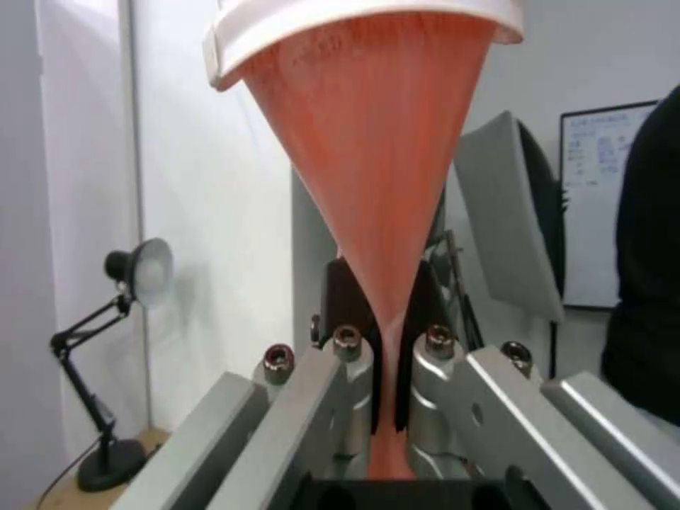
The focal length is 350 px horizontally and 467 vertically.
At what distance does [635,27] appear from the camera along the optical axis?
216.6cm

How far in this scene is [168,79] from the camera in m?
0.93

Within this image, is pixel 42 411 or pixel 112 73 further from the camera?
pixel 42 411

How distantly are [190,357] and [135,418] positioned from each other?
10.55 inches

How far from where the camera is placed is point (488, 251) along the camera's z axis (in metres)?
1.81

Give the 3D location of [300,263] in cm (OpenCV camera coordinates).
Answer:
(-9.4, 1.6, 84.1)

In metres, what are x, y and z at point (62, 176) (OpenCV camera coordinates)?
(-0.893, -0.189, 1.109)

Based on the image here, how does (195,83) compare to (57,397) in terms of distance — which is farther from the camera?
(57,397)

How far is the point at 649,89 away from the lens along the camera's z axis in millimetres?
2140

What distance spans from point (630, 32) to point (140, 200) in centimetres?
286.4

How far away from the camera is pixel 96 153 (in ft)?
3.39

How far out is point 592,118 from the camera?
2112 millimetres

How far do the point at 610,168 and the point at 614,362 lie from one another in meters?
1.59

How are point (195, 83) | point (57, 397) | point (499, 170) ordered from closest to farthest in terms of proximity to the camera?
point (195, 83)
point (57, 397)
point (499, 170)

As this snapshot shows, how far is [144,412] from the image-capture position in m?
1.05

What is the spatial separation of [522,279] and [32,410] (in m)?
1.97

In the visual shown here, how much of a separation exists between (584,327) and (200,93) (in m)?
2.74

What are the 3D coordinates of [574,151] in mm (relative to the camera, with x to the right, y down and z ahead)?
(1491, -489, 2163)

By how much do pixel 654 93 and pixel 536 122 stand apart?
0.64 m

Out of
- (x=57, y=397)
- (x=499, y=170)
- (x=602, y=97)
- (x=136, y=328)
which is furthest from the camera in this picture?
(x=602, y=97)

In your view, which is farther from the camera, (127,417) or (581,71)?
(581,71)

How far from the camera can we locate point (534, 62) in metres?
2.46

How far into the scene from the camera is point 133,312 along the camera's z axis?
3.323 ft
